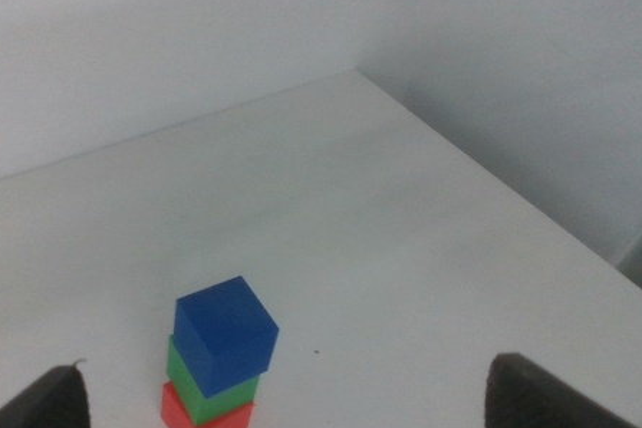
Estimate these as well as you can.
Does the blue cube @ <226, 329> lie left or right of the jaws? The blue cube @ <226, 329>? left.
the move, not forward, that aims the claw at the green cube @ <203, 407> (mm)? Translate 46 mm to the left and 195 mm down.
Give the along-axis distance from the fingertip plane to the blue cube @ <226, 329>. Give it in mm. It's 260 mm.
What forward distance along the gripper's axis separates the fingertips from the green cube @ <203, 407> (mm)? 266 mm from the fingertips.
